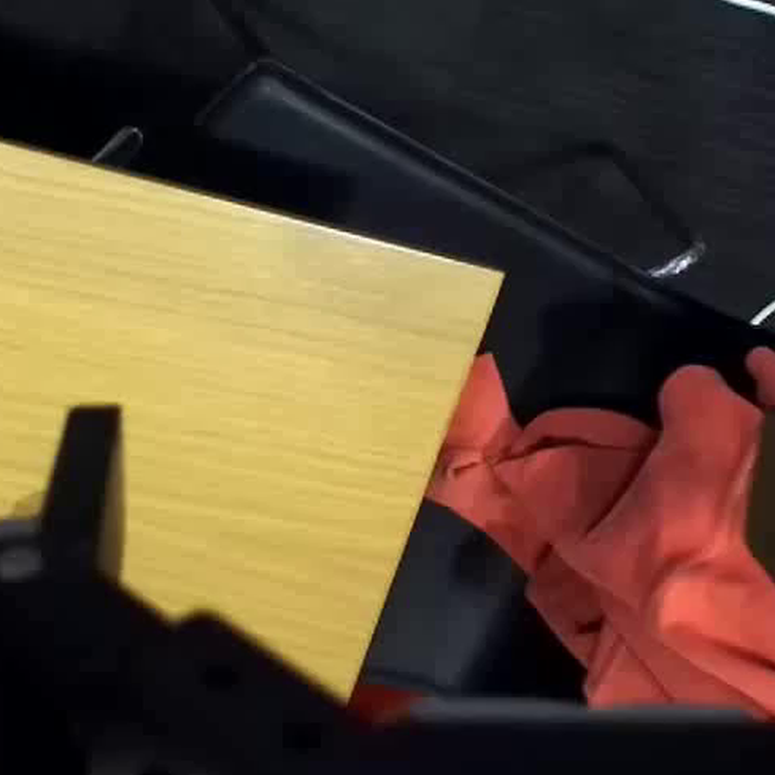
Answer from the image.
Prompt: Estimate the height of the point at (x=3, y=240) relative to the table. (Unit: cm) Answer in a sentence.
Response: It's 0.0 cm up.

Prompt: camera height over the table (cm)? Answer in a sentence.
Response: The camera is at 56.4 cm.

